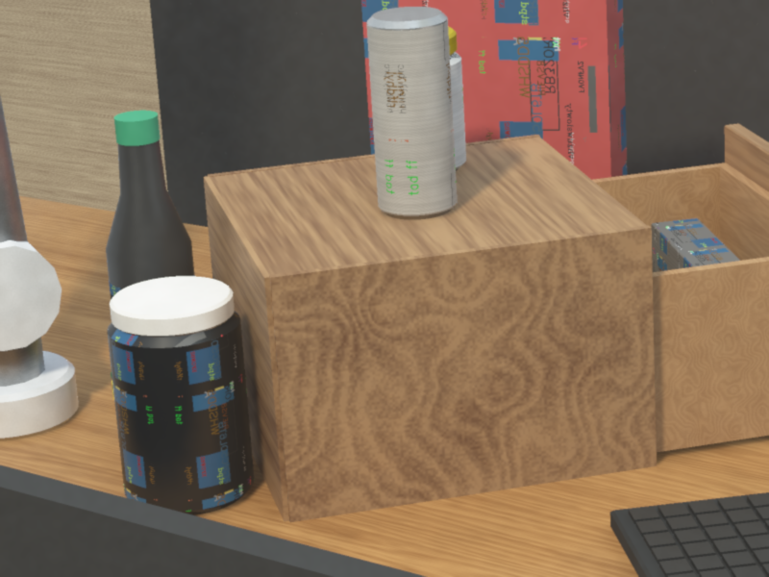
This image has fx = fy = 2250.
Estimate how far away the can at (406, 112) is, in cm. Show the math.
True size ≈ 5.2 cm
Edges: (373, 115), (452, 110)
Apparent size = sqrt((452 - 373)^2 + (115 - 110)^2) = 79 px
Distance from the camera = focal length * true size / apparent size = 2250 * 5.2 / 79 = 148.1 cm
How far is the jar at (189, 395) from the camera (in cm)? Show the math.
True size ≈ 8.6 cm
Edges: (114, 403), (246, 389)
Apparent size = sqrt((246 - 114)^2 + (403 - 389)^2) = 133 px
Distance from the camera = focal length * true size / apparent size = 2250 * 8.6 / 133 = 145.5 cm
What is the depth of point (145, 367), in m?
1.436
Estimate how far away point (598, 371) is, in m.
1.472
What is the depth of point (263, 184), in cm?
159.9
